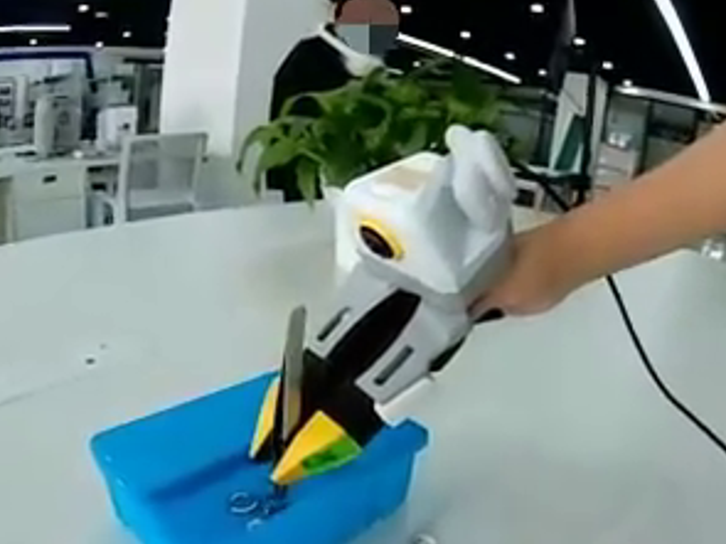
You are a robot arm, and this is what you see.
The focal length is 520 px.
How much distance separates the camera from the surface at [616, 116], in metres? The camera is 5.255 m from the surface at [616, 116].
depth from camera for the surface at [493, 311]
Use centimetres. I'd say 28.9 cm.
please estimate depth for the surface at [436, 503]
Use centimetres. Somewhere near 30.4 cm.
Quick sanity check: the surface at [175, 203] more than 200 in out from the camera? Nope.
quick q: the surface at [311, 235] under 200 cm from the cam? Yep.
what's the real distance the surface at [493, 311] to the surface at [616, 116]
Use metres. Close to 5.980 m.
